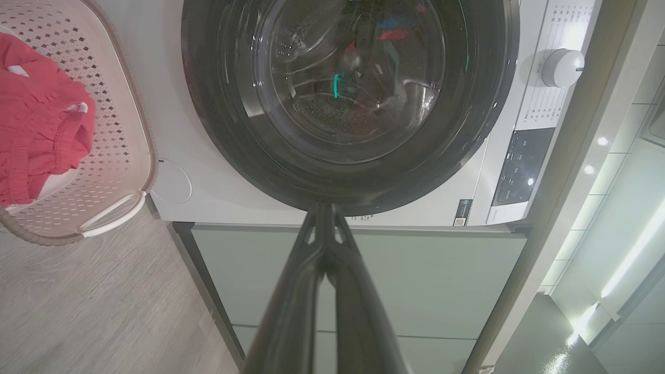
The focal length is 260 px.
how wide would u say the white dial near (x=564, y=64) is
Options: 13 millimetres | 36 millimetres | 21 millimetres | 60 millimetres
60 millimetres
